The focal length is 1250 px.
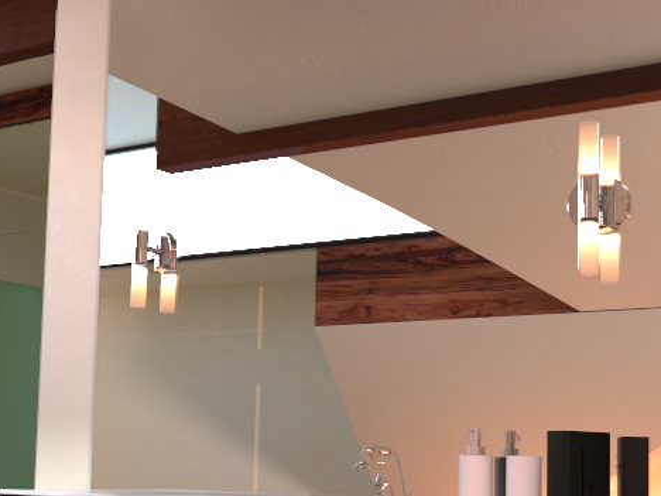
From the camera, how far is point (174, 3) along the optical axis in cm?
358

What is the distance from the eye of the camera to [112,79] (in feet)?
12.0

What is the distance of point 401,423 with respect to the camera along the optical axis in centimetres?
294

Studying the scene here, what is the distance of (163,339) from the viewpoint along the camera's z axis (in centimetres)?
336

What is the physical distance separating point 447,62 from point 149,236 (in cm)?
95

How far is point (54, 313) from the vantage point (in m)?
3.61

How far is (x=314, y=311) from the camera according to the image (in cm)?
312

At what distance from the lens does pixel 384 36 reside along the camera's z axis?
10.4 ft

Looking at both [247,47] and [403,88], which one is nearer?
[403,88]

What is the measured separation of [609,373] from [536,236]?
354mm

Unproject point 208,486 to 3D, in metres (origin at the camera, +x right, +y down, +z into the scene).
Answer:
(-0.32, 0.62, 3.20)

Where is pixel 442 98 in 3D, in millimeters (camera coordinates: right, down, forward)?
(263, -352, 3055)

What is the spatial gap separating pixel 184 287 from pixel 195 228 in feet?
0.53

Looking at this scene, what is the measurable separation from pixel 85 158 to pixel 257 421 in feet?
3.34

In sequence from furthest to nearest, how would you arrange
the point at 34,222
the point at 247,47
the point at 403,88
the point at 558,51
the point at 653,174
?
1. the point at 34,222
2. the point at 247,47
3. the point at 403,88
4. the point at 558,51
5. the point at 653,174

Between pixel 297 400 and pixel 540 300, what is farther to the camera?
pixel 297 400

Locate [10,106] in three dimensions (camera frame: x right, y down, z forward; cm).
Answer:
(-138, -61, 538)

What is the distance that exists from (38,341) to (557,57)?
9.36 ft

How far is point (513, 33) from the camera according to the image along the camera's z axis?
299 cm

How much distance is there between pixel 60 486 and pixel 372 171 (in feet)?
4.21

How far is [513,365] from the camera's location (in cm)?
282

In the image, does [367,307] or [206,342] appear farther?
[206,342]

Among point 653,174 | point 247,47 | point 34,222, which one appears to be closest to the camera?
point 653,174
